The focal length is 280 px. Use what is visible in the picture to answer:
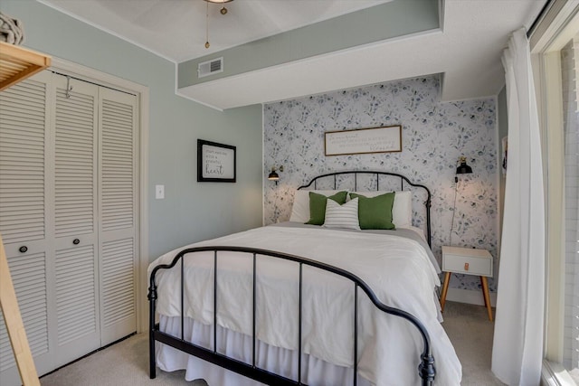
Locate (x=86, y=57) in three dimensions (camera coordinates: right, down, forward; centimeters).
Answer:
(-143, -96, 201)

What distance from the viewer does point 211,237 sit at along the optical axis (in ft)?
10.2

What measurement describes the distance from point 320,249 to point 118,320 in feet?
5.69

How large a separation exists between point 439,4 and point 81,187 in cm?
260

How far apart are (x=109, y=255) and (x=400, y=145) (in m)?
2.97

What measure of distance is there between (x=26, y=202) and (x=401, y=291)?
2.18 metres

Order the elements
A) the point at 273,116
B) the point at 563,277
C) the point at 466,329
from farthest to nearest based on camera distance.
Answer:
the point at 273,116
the point at 466,329
the point at 563,277

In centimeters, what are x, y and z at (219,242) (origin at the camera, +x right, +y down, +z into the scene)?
(-49, 35, 200)

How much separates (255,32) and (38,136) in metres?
1.62

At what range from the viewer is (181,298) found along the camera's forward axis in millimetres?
1640

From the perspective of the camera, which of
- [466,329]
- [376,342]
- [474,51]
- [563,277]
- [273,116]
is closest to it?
[376,342]

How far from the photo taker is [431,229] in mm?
3018

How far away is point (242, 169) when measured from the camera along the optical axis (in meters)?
3.59

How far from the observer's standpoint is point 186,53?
2490 mm

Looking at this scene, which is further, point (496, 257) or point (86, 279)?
point (496, 257)

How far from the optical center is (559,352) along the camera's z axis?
162 cm

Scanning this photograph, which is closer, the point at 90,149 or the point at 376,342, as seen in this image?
the point at 376,342

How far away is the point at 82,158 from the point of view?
2.02 meters

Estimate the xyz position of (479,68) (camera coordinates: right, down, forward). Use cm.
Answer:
(144, -94, 215)

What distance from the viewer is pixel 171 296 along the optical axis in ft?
5.49

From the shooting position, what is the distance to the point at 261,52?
87.5 inches

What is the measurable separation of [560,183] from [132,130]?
2923 millimetres

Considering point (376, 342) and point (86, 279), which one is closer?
point (376, 342)
